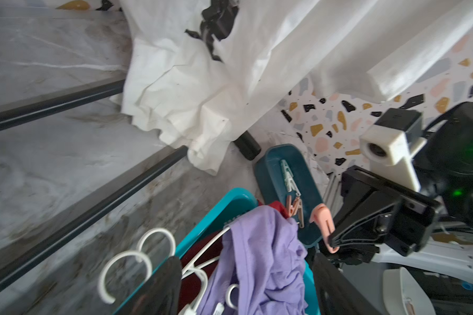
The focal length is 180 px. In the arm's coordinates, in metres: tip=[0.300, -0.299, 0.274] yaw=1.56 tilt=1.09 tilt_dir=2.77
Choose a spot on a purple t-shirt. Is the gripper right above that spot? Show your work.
Purple t-shirt: pixel (262, 262)
Going straight down, the gripper lands at: (156, 267)
Gap right in the image ≈ 0.111 m
Gap up in the image ≈ 0.005 m
Image right, in the arm's axes = (cos(yaw), sin(yaw)) = (cos(1.56), sin(1.56)) = (0.011, 1.000)
Image up, in the arm's axes = (-sin(yaw), cos(yaw)) = (-1.000, 0.011)
Move = gap right * image right + gap up * image up = 0.111 * (0.011, 1.000) + 0.005 * (-1.000, 0.011) = (-0.004, 0.111) m
Goal = tip + move = (0.300, -0.299) + (-0.004, 0.111) = (0.296, -0.188) m
Length of the move = sqrt((-0.004)^2 + 0.111^2) = 0.111 m
Lined up (within 0.02 m)? 0.111 >= 0.02, so no
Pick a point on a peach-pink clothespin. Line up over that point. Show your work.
Peach-pink clothespin: pixel (328, 228)
Going straight down, the gripper lands at: (156, 267)
Gap right in the image ≈ 0.145 m
Gap up in the image ≈ 0.038 m
Image right, in the arm's axes = (cos(yaw), sin(yaw)) = (cos(1.56), sin(1.56)) = (0.011, 1.000)
Image up, in the arm's axes = (-sin(yaw), cos(yaw)) = (-1.000, 0.011)
Move = gap right * image right + gap up * image up = 0.145 * (0.011, 1.000) + 0.038 * (-1.000, 0.011) = (-0.036, 0.145) m
Goal = tip + move = (0.300, -0.299) + (-0.036, 0.145) = (0.264, -0.154) m
Length of the move = sqrt((-0.036)^2 + 0.145^2) = 0.149 m
Lined up to begin with (within 0.02 m)? 0.149 >= 0.02, so no
